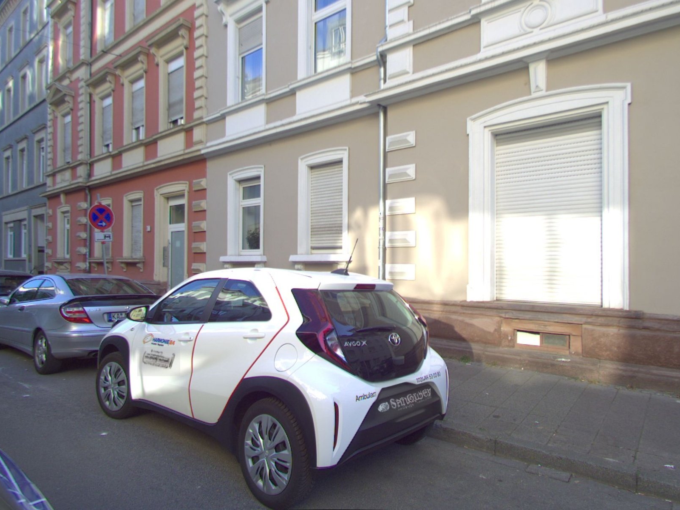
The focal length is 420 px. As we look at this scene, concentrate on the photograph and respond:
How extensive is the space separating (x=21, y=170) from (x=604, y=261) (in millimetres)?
24948

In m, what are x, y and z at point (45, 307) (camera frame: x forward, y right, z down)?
(6.04, -4.19, 0.72)

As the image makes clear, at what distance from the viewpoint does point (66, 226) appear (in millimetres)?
16945

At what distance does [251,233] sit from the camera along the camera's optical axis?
34.6ft

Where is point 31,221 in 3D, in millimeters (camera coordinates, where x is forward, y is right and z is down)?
(19383, -14105, -1484)

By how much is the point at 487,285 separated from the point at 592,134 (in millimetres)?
2372

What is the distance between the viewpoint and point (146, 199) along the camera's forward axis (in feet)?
42.1

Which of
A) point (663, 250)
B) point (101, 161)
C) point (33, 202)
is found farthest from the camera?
point (33, 202)

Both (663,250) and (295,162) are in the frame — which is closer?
(663,250)

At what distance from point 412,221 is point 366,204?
1.17 metres

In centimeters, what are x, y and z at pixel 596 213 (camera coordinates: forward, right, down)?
(552, 333, -52)

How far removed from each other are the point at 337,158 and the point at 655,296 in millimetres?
5474

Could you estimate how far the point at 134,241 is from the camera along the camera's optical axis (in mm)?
13567

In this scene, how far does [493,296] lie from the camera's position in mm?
6135

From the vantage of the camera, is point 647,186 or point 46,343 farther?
point 46,343

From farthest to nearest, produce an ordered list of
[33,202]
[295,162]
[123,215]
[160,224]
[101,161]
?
[33,202] > [101,161] > [123,215] > [160,224] > [295,162]

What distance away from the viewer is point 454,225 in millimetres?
6452

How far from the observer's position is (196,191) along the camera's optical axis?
1113 cm

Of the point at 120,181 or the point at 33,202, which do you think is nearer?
the point at 120,181

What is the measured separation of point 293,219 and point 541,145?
192 inches

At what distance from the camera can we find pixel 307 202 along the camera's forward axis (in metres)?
8.71

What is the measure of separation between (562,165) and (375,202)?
3.03 metres

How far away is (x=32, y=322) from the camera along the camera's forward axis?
6.01m
